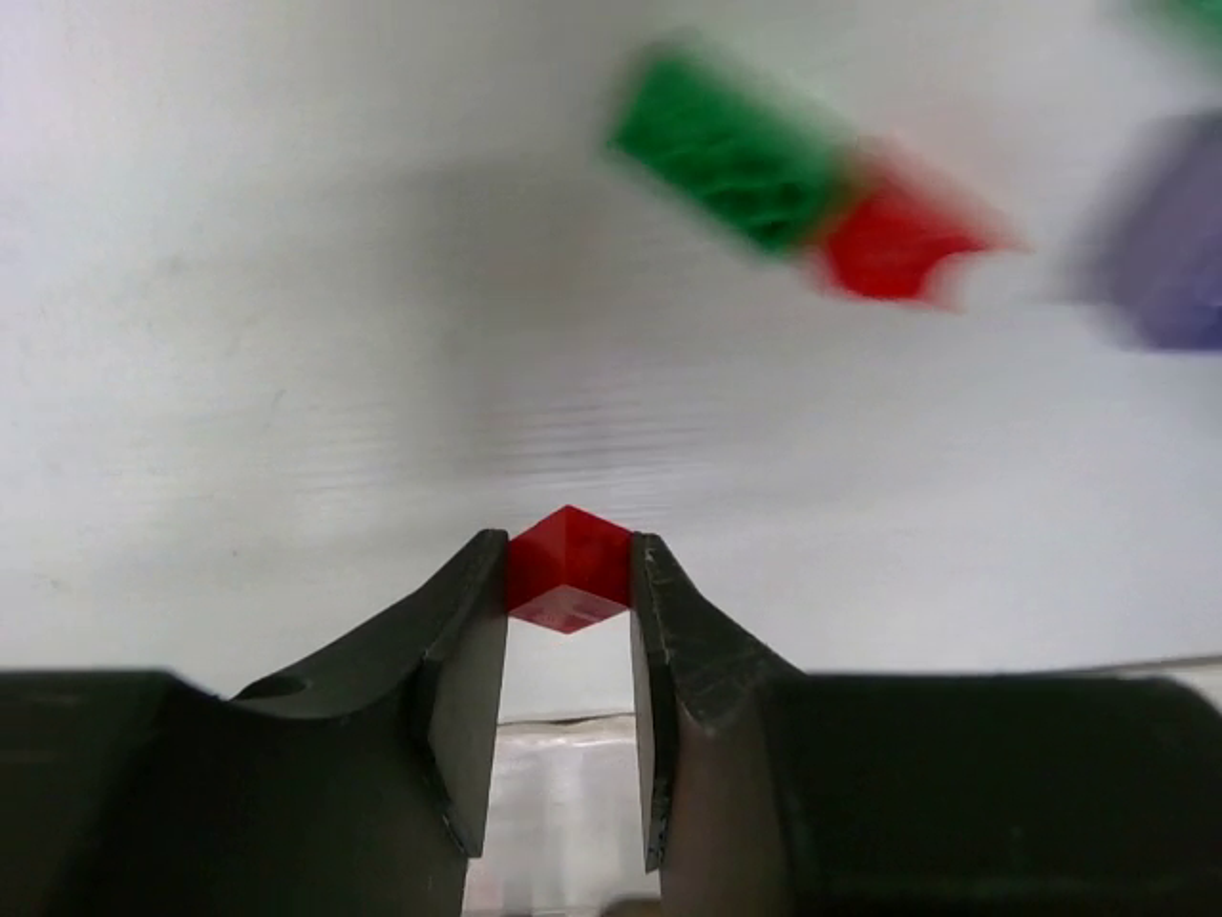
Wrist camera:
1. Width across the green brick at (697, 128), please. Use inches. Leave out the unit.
0.6
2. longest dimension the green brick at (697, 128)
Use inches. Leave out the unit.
1.3
